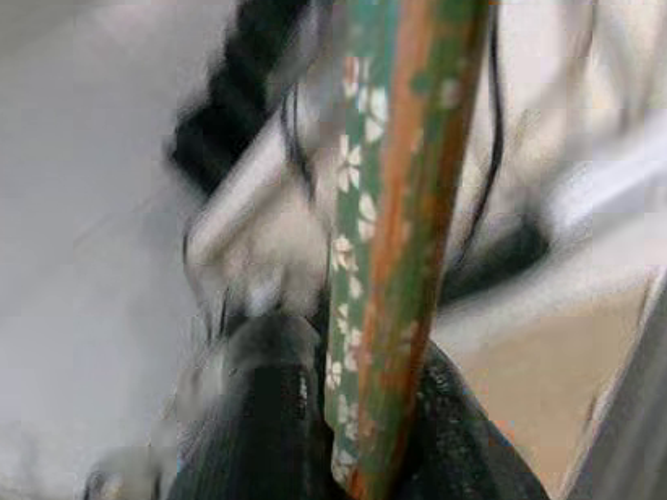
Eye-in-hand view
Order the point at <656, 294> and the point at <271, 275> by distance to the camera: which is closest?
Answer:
the point at <656, 294>
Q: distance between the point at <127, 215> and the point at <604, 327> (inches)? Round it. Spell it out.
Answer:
twenty-eight inches
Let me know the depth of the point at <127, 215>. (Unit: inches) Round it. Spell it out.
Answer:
thirty-seven inches
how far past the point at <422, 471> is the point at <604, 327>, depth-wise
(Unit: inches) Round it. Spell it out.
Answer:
thirteen inches
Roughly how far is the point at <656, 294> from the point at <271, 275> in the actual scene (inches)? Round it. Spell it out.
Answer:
nineteen inches
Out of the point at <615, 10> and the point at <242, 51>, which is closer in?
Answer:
the point at <615, 10>
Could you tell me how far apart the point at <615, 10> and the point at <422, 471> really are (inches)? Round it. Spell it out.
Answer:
eighteen inches
